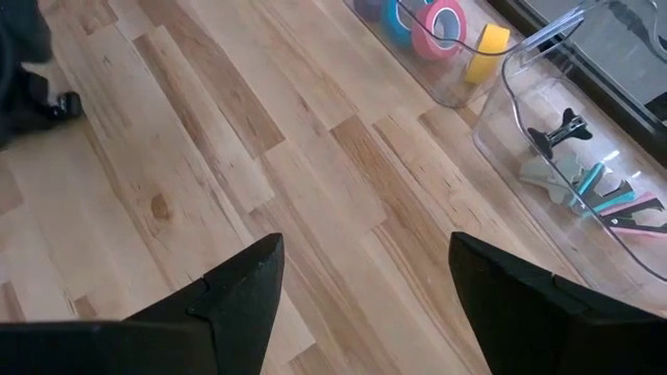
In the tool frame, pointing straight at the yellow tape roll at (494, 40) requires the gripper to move up.
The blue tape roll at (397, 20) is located 35.1 centimetres from the end effector's fingertips.
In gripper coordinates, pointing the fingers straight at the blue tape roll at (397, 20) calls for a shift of 5.6 centimetres to the right and 9.9 centimetres up.
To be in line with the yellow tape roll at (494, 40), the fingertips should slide 14.9 centimetres to the right.
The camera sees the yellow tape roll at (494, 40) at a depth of 34.6 centimetres.
